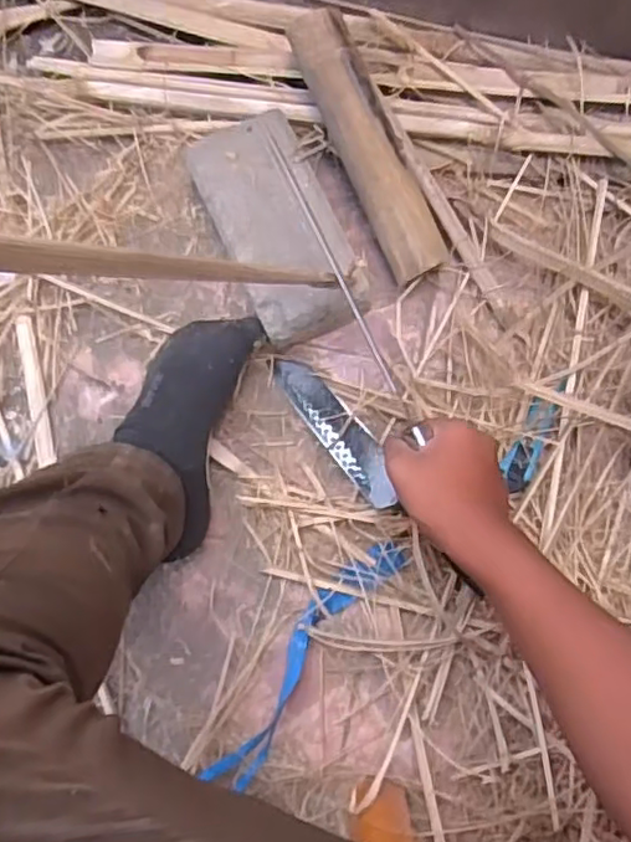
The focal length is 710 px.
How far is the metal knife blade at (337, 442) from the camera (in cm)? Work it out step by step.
Endpoints: (278, 359), (396, 506)
Physical size ≈ 18.0 cm
Size in the image = √((396 - 278)² + (506 - 359)²) = 189 px
Distance = focal length · physical size / size in the image = 710 · 18.0 / 189 = 67.6 cm
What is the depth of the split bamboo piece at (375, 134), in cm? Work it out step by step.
Endpoints: (306, 12), (426, 272)
Physical size ≈ 26.6 cm
Size in the image = √((426 - 306)² + (272 - 12)²) = 286 px
Distance = focal length · physical size / size in the image = 710 · 26.6 / 286 = 66.0 cm
